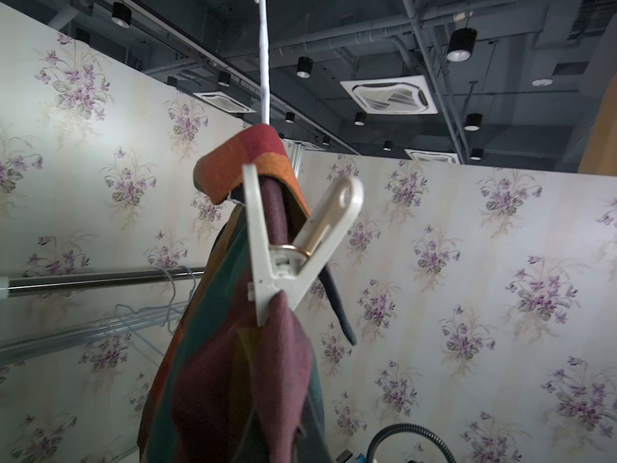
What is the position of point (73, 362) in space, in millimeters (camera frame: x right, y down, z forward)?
(-535, 279, 544)

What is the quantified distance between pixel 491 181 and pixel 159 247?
34.72 inches

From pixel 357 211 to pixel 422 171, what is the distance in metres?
0.791

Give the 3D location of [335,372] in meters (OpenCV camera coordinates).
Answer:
(0.088, 0.457, 0.922)

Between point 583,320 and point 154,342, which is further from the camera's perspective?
point 154,342

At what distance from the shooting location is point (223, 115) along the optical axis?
75.3 centimetres

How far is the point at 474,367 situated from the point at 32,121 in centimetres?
109.0

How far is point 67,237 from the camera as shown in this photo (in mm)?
487

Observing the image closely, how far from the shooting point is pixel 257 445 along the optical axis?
60 mm

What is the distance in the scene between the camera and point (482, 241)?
2.348 feet

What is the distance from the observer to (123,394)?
2.156 feet

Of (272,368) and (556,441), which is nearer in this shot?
(272,368)

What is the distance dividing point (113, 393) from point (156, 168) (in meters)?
0.559

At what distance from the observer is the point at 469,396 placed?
722 millimetres

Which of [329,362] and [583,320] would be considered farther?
[329,362]

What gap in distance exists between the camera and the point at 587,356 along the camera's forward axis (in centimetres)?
61.5

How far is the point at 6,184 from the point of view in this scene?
397 mm
